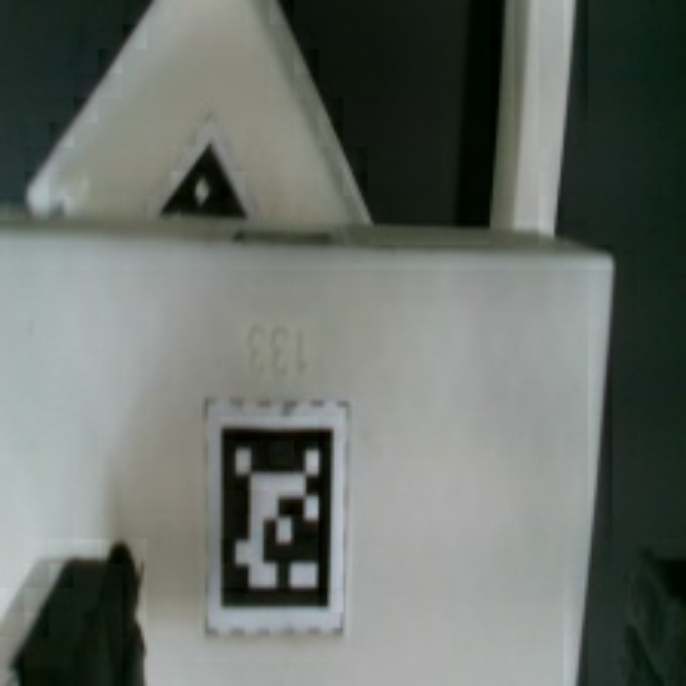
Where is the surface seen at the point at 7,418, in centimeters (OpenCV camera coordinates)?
(-5.4, 0.7, 7.7)

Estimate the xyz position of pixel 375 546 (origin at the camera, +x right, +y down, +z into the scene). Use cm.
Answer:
(0.5, 2.1, 8.7)

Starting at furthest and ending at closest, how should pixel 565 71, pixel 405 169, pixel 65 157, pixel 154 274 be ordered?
1. pixel 405 169
2. pixel 565 71
3. pixel 65 157
4. pixel 154 274

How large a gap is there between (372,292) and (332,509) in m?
0.023

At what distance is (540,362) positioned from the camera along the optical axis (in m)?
0.086

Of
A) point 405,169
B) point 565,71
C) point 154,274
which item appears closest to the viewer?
point 154,274

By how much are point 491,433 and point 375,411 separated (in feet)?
0.070

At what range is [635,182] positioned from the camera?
25.7 cm

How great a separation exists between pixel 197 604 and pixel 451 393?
0.049 m

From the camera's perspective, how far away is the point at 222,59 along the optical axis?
0.347ft

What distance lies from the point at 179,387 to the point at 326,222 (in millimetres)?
44

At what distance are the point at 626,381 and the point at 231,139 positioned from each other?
0.253 meters

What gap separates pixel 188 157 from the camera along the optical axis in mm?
109

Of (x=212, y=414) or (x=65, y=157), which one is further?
(x=65, y=157)

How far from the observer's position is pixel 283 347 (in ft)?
0.265

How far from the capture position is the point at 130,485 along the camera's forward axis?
0.081m

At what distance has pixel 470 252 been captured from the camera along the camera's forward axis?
83mm

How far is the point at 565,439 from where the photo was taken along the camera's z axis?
0.089 m

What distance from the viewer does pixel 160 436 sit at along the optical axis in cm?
8.0

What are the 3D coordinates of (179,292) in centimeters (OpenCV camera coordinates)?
(-2.7, -0.4, 7.8)

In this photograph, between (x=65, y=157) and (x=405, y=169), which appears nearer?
(x=65, y=157)

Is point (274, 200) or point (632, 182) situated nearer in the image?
point (274, 200)
